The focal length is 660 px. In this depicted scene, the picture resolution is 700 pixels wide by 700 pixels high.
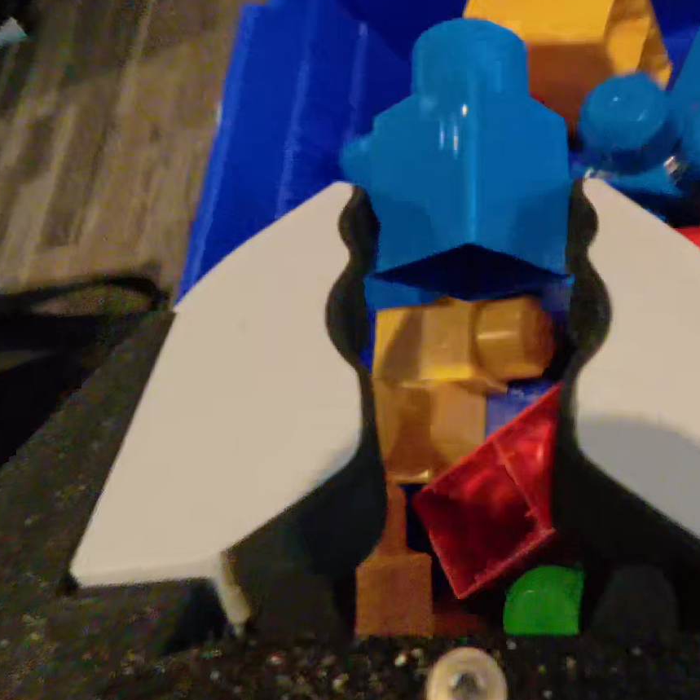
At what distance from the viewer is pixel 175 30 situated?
1944mm

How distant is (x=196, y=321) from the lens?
0.10 m

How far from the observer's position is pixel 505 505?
0.663 feet

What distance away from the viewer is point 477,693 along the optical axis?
56 millimetres

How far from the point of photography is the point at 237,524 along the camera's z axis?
0.237 feet

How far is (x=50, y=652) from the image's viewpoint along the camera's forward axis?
0.07 metres
